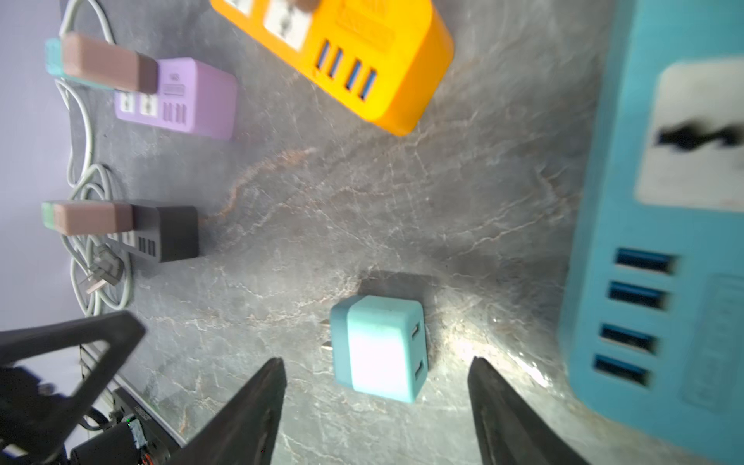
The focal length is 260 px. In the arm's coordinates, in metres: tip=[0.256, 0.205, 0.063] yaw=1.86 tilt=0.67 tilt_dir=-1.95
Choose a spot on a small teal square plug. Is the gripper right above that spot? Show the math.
Small teal square plug: pixel (378, 333)
Going straight down, the gripper lands at: (407, 337)
Offset right in the picture ≈ -0.014 m
Offset up in the picture ≈ 0.000 m
Picture right, in the arm's axes = (cos(yaw), sin(yaw)) = (cos(1.86), sin(1.86)) = (-0.285, 0.958)
Picture up, in the arm's axes = (-sin(yaw), cos(yaw)) = (-0.958, -0.285)
Move = offset right × picture right + offset up × picture up = -0.014 × (-0.285, 0.958) + 0.000 × (-0.958, -0.285) = (0.004, -0.013) m
New position = tip + move = (0.256, 0.205) + (0.004, -0.013) = (0.260, 0.192) m
Distance to move = √(0.004² + (-0.013)²) = 0.014 m
Lined up (within 0.02 m)? 0.014 < 0.02, so yes
